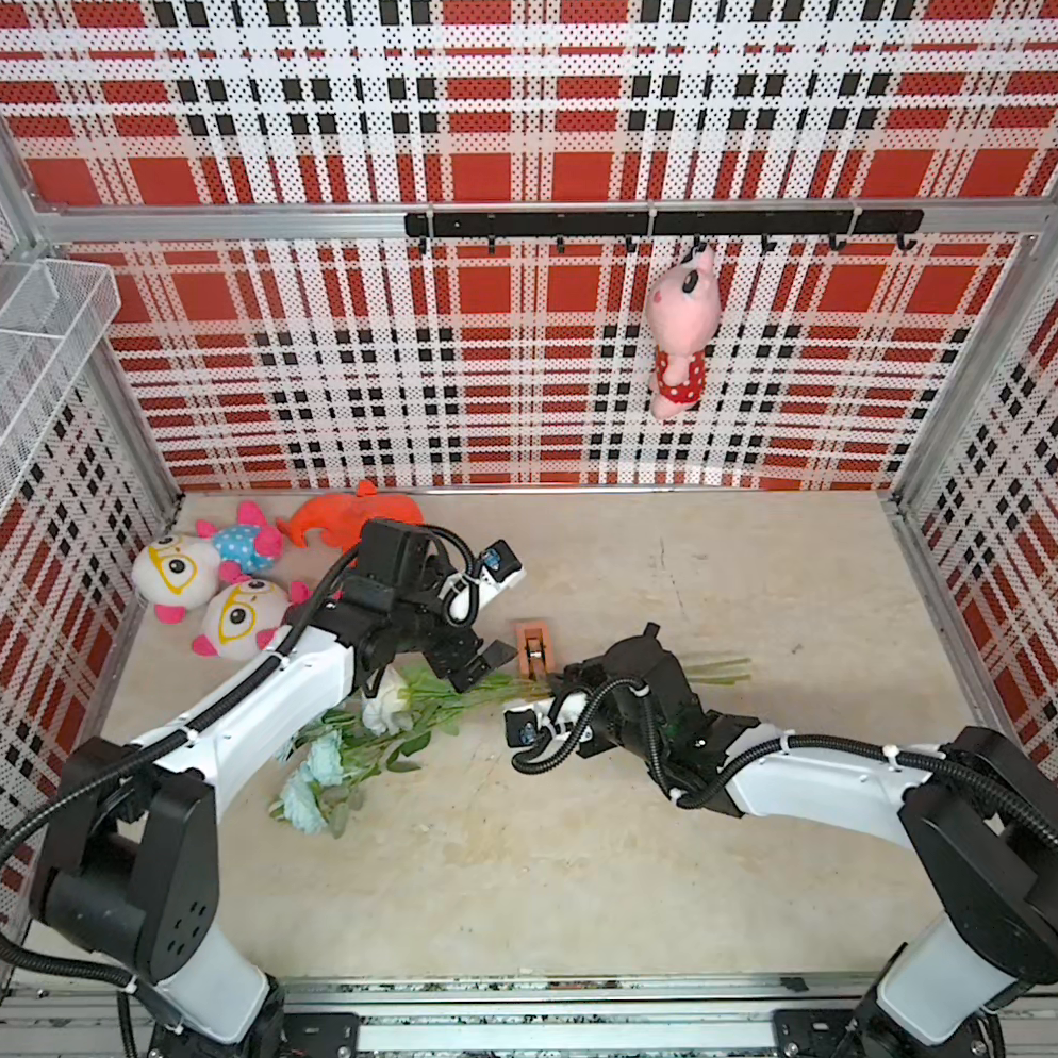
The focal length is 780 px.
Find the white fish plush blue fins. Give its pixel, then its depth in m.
(174, 573), 1.046 m
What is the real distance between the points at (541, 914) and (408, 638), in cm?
35.6
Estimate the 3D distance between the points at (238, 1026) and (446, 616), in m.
0.39
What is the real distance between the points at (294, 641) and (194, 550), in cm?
55.7
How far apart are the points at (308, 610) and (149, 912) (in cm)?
25.4
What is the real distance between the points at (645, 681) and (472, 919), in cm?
36.4
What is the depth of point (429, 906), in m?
0.85
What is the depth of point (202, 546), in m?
1.09
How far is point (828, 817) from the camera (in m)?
0.57
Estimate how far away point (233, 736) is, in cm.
50.7
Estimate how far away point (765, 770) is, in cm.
62.1
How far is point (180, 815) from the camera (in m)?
0.44
